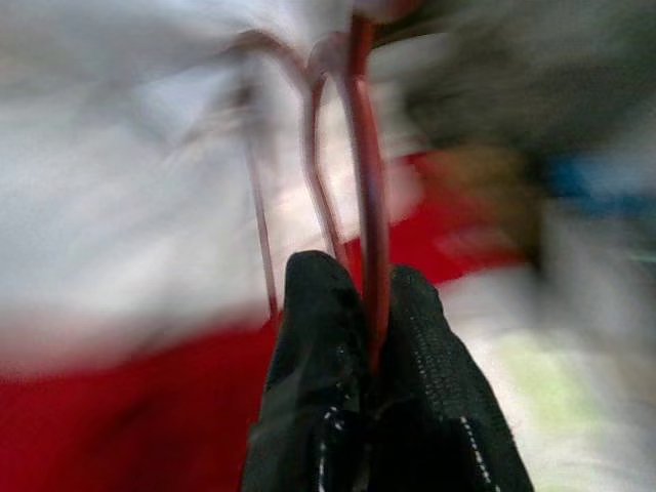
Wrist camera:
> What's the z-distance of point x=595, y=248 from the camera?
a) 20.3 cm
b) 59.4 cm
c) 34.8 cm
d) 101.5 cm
d
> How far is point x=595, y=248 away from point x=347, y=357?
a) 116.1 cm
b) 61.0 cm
a
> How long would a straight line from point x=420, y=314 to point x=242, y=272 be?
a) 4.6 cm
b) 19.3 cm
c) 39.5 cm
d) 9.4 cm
b
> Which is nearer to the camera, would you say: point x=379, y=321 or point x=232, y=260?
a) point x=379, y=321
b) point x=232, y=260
a
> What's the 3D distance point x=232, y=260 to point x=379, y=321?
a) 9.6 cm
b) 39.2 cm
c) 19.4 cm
c
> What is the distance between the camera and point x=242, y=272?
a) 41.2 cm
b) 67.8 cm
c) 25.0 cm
c
